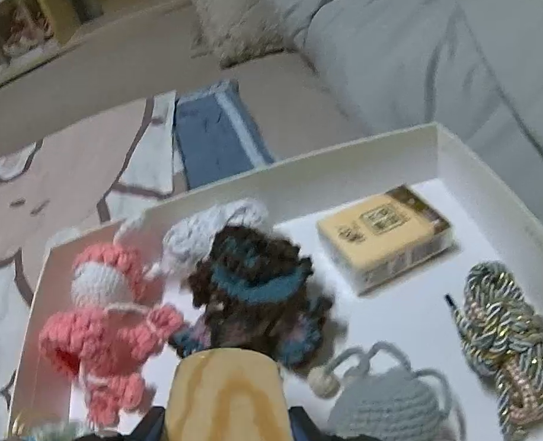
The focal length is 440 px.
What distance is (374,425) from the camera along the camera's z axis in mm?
161

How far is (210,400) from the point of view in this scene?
0.120 m

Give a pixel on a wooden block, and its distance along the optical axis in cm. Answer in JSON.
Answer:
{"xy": [226, 423], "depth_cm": 11.1}

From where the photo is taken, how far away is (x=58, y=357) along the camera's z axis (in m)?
0.248

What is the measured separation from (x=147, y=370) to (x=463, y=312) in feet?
0.654

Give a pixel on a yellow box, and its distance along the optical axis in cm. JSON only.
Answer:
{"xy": [385, 237], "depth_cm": 26.5}

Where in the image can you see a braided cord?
[511,341]

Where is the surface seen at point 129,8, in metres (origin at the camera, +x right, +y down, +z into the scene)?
(-0.374, -0.615, 1.101)

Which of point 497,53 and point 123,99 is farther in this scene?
point 123,99

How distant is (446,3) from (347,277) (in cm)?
30.0

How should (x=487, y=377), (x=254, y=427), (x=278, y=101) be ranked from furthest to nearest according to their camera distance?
(x=278, y=101) → (x=487, y=377) → (x=254, y=427)

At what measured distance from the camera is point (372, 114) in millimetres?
394

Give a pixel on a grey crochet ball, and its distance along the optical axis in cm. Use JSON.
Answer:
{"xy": [385, 408], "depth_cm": 16.4}

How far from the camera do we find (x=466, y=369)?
0.215m

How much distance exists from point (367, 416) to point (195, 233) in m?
0.173

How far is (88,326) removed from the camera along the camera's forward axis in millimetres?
237

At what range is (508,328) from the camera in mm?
191

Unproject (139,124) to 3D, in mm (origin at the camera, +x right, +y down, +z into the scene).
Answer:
(-155, -119, 508)

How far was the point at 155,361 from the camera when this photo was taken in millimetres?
264

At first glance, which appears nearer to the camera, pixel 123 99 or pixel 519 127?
pixel 519 127

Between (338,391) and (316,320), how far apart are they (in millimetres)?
41
